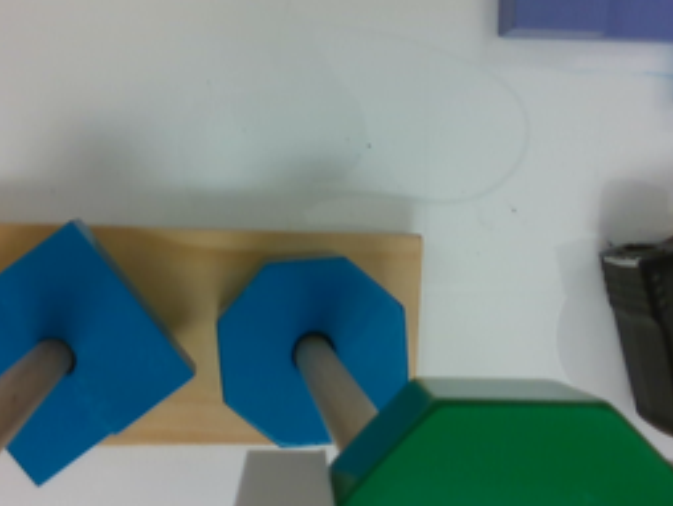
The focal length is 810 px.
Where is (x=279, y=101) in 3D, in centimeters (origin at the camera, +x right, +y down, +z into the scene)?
(-2.4, -6.3, 33.7)

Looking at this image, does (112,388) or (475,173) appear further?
(475,173)

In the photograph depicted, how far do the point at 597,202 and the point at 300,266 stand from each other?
0.143 meters

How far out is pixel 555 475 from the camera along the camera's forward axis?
0.107m

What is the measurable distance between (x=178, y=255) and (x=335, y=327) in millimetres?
70

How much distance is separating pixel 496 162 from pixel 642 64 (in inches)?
2.96

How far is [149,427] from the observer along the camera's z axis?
0.322 m

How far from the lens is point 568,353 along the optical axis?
1.181 feet

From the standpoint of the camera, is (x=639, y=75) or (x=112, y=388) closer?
(x=112, y=388)

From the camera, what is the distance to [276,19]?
334 mm

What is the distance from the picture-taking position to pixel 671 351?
0.320 meters

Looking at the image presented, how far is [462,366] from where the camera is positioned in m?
0.354

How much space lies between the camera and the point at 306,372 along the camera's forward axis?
27.1cm

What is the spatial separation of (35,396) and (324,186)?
0.155 m

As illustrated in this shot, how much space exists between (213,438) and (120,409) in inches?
2.07

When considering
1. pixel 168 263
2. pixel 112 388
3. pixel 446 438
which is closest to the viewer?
pixel 446 438

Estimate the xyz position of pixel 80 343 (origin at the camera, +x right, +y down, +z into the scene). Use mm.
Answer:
(-88, 31, 278)

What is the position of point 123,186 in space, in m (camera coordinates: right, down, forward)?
(-0.087, -0.027, 0.331)

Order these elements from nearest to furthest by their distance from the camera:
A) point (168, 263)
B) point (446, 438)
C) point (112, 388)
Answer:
point (446, 438) → point (112, 388) → point (168, 263)

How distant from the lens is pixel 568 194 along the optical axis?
0.355m

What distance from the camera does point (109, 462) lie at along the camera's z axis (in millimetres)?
339

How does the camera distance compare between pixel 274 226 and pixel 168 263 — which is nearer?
pixel 168 263

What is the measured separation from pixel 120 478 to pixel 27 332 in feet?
0.309
